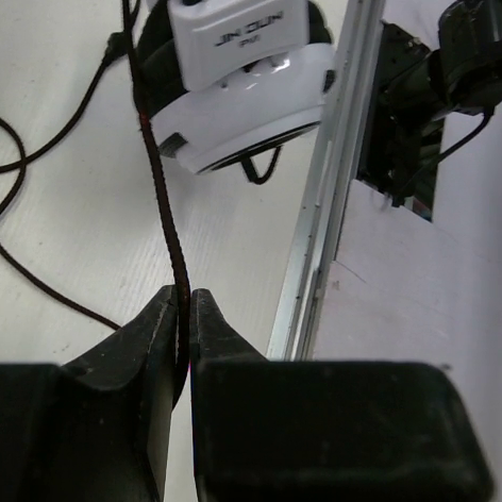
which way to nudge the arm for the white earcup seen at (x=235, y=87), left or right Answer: Right
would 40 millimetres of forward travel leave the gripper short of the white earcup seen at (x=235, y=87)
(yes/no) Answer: Yes
